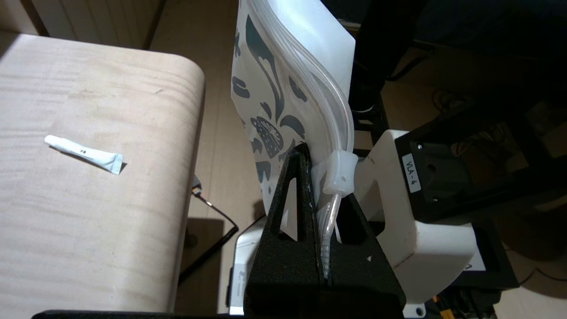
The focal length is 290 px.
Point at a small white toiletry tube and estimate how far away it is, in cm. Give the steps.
Pixel: (83, 154)
Opposite edges: (49, 135), (123, 166)
Apparent size = √((123 − 49)² + (166 − 135)²) = 80 px
Physical size ≈ 7.5 cm
Distance from the camera = focal length × physical size ÷ apparent size = 290 × 7.5 ÷ 80 = 27.2 cm
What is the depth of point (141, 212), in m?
0.260
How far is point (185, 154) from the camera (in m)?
0.319
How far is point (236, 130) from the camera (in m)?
1.250
